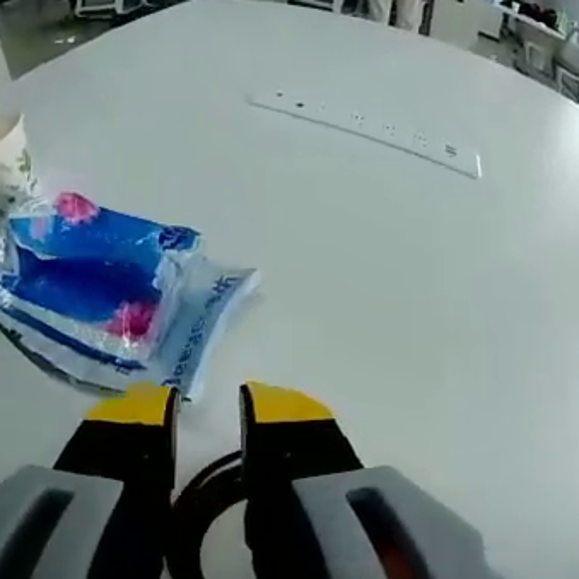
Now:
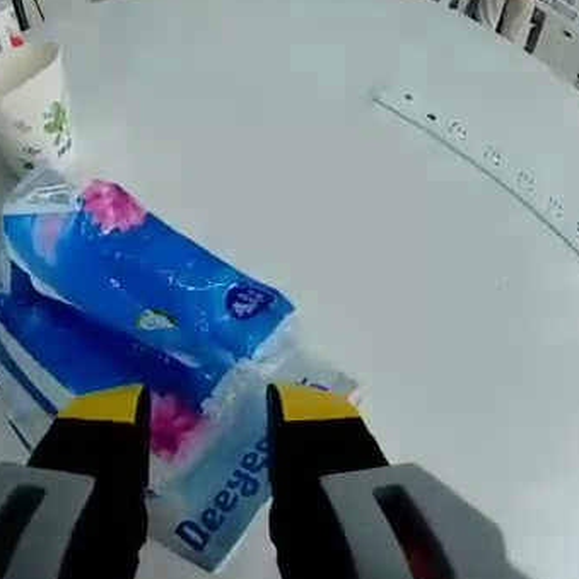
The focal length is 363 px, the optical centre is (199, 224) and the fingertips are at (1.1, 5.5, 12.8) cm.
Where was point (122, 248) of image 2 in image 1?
[89, 229]
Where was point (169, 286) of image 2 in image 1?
[125, 244]
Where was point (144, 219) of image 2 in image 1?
[98, 211]
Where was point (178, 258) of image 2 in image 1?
[126, 228]
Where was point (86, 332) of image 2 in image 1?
[76, 278]
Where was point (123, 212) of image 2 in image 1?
[84, 209]
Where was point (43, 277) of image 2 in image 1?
[42, 251]
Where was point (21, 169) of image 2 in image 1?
[6, 204]
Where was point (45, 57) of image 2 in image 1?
[11, 121]
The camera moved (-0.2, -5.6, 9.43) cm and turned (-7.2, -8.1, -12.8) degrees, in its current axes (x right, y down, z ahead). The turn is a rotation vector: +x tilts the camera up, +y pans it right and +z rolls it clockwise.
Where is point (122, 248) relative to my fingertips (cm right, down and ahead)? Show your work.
In image 1: (89, 229)
Lens distortion: small
With the camera's turn undone = (89, 229) rotated by (7.2, 8.1, 12.8) degrees = (149, 166)
Parallax in y = 166 − 248 = -82 px
Pixels from centre = 166 − 224 = -58 px
Depth = (focal length × move down − pixels from centre × move ahead) / parallax = (363 × (-5.6) − (-58) × 9.43) / (-82) = (-2032.8 − (-546.94)) / (-82) = -1485.86 / (-82) = 18.1 cm
Right of the camera = (x − centre x) × depth / focal length = (122 − 199) × 18.1 / 363 = -3.8 cm
Down from the camera = (y − centre y) × depth / focal length = (248 − 224) × 18.1 / 363 = 1.2 cm
From the fingertips = (right, down, depth) − fingertips = (-3.8, 1.2, 18.1) − (1.1, 5.5, 12.8) = (-4.9, -4.3, 5.3) cm
Between the fingers? no
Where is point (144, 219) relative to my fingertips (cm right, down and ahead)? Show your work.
In image 1: (98, 211)
Lens distortion: small
With the camera's turn undone = (98, 211) rotated by (7.2, 8.1, 12.8) degrees = (160, 150)
Parallax in y = 150 − 219 = -69 px
Pixels from centre = 150 − 224 = -74 px
Depth = (focal length × move down − pixels from centre × move ahead) / parallax = (363 × (-5.6) − (-74) × 9.43) / (-69) = (-2032.8 − (-697.82)) / (-69) = -1334.98 / (-69) = 19.3 cm
Right of the camera = (x − centre x) × depth / focal length = (144 − 199) × 19.3 / 363 = -2.9 cm
Down from the camera = (y − centre y) × depth / focal length = (219 − 224) × 19.3 / 363 = -0.3 cm
From the fingertips = (right, down, depth) − fingertips = (-2.9, -0.3, 19.3) − (1.1, 5.5, 12.8) = (-4.0, -5.8, 6.5) cm
Between the fingers? no
